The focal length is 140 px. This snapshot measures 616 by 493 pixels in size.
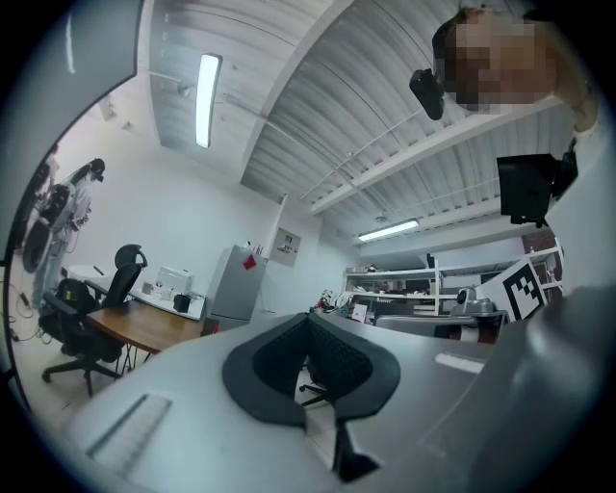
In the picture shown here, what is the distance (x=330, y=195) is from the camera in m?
2.564

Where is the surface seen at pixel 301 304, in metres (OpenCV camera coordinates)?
(-0.116, 1.109, 2.579)

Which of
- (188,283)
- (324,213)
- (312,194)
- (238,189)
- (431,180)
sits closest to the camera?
(188,283)

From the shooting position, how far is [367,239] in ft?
9.505

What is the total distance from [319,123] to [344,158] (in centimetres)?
59.9

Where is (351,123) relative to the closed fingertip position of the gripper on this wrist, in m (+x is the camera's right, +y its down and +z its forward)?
(0.505, -1.478, 1.260)

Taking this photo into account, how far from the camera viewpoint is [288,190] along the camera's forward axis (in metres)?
2.760

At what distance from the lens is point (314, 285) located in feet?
9.263

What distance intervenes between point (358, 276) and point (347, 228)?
1.240 meters

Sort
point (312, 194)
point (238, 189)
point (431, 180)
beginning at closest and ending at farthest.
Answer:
point (431, 180) < point (238, 189) < point (312, 194)

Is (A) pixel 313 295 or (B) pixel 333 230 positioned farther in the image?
(B) pixel 333 230

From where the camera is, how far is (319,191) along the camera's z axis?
2619 mm

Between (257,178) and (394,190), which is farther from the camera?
(257,178)

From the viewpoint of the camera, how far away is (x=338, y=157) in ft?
6.104

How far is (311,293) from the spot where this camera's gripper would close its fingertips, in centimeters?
278.3

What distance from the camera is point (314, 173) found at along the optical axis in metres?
2.254

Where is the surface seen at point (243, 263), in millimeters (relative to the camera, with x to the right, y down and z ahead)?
(-798, 227, 1718)

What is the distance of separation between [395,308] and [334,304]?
1.467m

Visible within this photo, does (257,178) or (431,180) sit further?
(257,178)

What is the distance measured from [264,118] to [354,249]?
3.556 meters

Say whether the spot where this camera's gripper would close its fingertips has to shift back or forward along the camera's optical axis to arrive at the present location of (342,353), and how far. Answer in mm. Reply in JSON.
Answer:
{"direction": "back", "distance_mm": 42}

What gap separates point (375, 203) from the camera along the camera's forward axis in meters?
2.408

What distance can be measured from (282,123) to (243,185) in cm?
136.5

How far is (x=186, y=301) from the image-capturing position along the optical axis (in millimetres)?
881

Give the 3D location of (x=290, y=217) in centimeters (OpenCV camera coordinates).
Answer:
(-34.1, -53.9, 273.8)

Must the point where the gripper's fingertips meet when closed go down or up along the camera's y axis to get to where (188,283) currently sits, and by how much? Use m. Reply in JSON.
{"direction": "down", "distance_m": 0.325}

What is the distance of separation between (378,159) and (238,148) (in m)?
2.086
